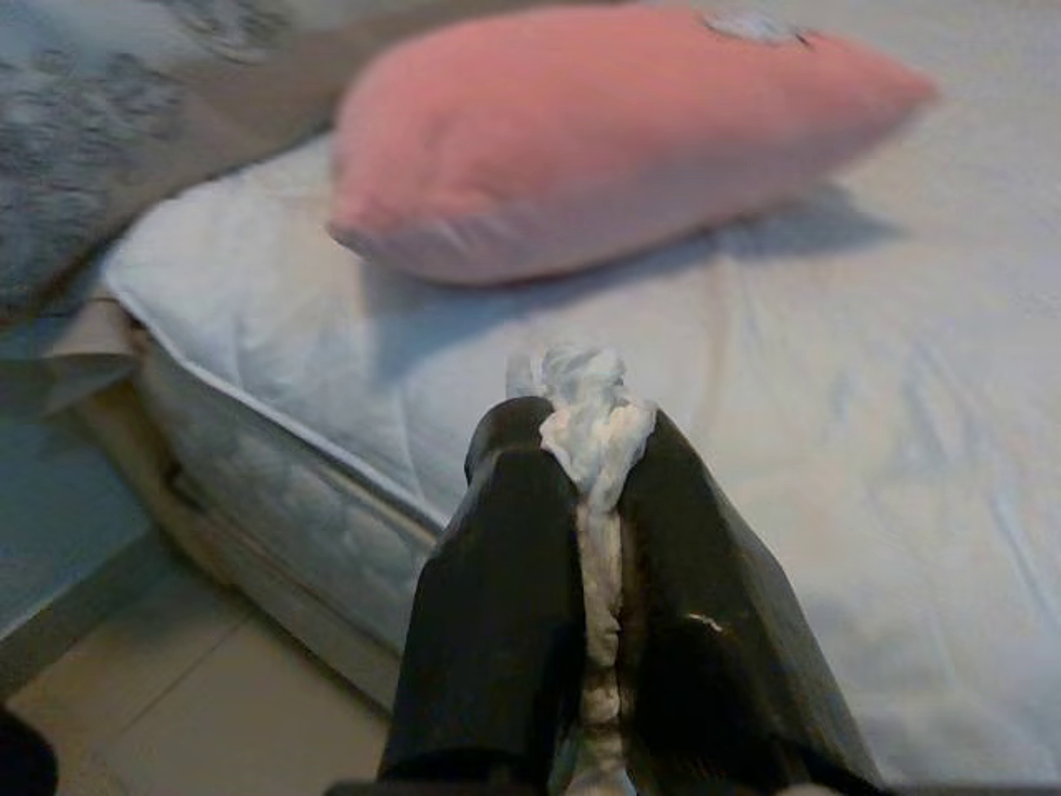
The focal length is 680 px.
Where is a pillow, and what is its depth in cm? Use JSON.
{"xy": [615, 123], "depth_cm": 42.7}
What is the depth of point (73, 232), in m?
0.571
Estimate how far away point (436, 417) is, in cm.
45.2
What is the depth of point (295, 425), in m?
0.504
